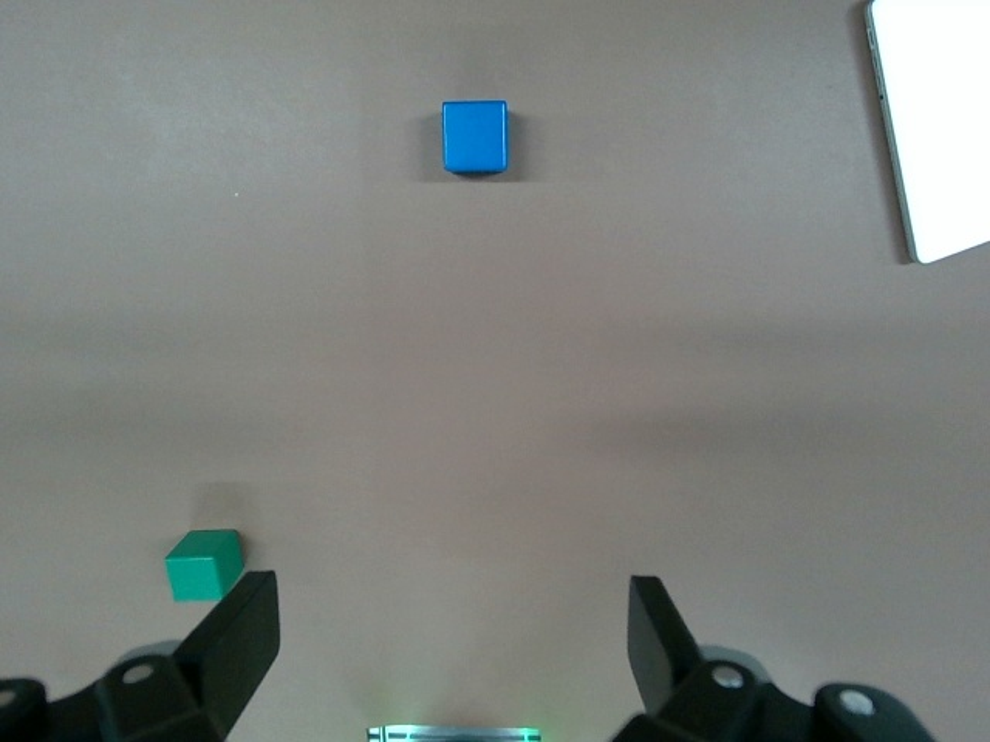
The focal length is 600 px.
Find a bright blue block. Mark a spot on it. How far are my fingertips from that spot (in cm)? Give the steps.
Where the fingertips would meet: pixel (459, 591), depth ≈ 16.4 cm
Bright blue block: pixel (475, 124), depth ≈ 45.0 cm
Ahead = object depth - fingertip depth = 45.0 - 16.4 = 28.6 cm
Right of the fingertips ≈ -0.7 cm
Down from the fingertips ≈ -24.8 cm
Distance = √(ahead² + right² + down²) = √(28.6² + (-0.7)² + (-24.8)²) = 37.9 cm
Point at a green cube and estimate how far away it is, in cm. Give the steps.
Position in the image: (204, 565)
Edge pixels: (204, 530), (204, 600)
Size in the image = 600 - 530 = 70 px
True size ≈ 6.7 cm
Distance = focal length × true size / size in the image = 600 × 6.7 / 70 = 57.4 cm
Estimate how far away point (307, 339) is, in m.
0.548
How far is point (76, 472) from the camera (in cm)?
58.6
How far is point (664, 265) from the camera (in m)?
0.530
